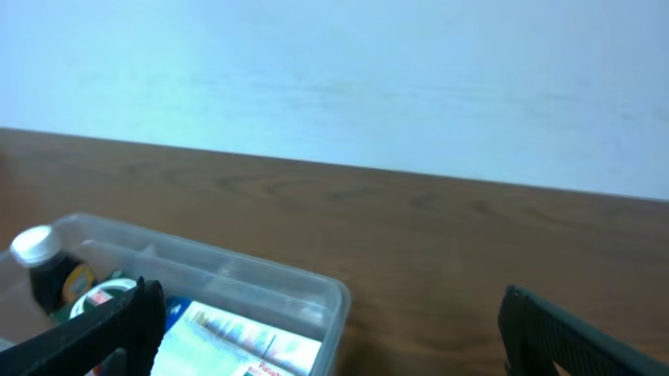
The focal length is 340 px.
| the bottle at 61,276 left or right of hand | left |
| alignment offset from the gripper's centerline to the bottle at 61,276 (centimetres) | left: 25.0; down: 13.2 |
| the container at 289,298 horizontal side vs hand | left |
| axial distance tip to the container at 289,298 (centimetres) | 15.9 |
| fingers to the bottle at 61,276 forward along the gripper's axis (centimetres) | 17.3 |
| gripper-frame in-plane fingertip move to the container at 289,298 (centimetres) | left: 3.8; down: 14.2 |
